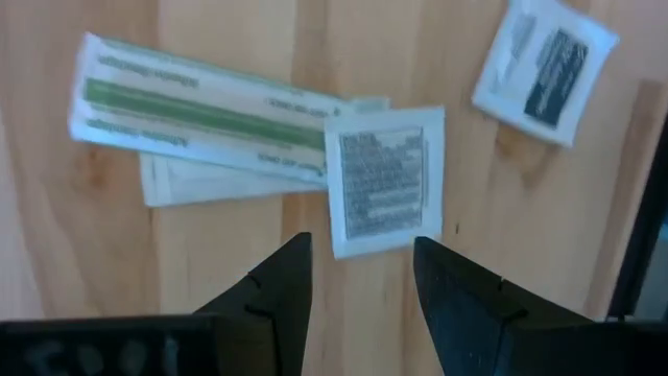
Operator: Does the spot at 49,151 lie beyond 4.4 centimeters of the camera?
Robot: Yes.
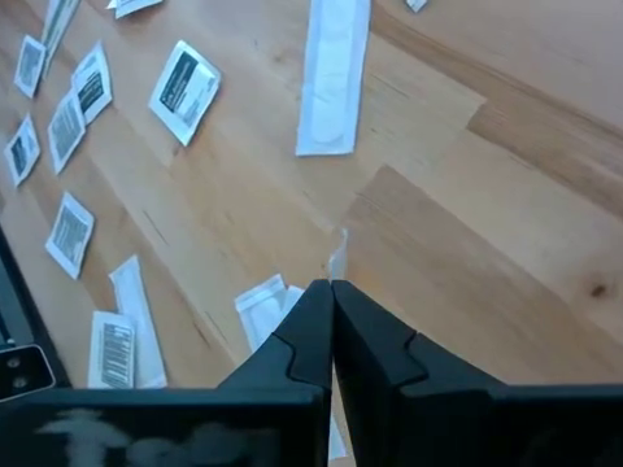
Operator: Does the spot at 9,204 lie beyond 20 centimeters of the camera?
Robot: Yes.
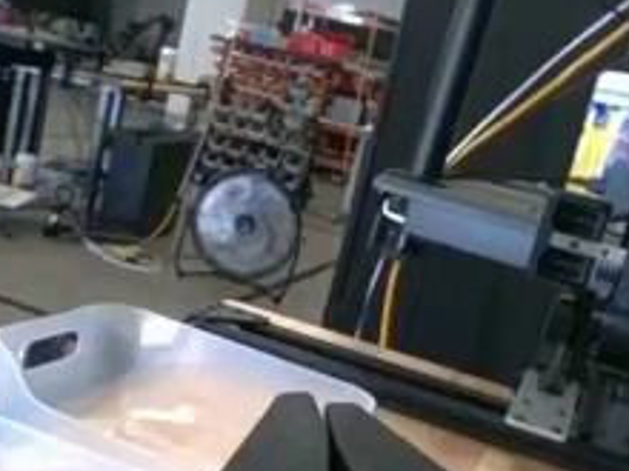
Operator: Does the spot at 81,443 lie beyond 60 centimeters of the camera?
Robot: No.
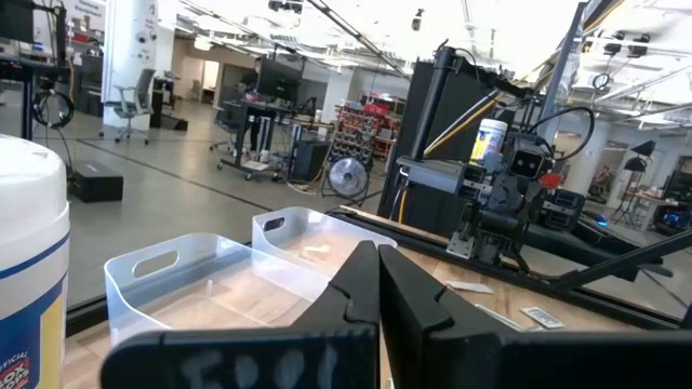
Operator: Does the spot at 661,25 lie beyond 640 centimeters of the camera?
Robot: No.
